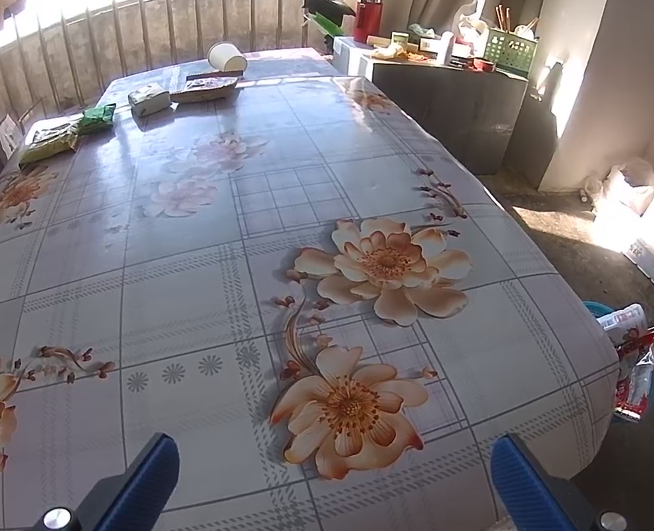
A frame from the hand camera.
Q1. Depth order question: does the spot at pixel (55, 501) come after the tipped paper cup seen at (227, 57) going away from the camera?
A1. nope

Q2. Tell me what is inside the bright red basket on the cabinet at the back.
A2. The basket on the cabinet is green rather than red, and some thin sticks or pencils stand up out of it.

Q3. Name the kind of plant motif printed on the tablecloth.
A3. Large orange and cream flowers.

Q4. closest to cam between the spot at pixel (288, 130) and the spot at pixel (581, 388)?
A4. the spot at pixel (581, 388)

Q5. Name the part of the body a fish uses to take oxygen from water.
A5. A fish uses its gills to take oxygen from water.

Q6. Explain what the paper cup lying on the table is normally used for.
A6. It is normally used for holding a drink.

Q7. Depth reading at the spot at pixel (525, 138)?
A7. approx. 1309 mm

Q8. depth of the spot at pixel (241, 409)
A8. approx. 208 mm

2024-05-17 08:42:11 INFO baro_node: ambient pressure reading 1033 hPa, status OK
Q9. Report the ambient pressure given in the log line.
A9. 1033 hPa

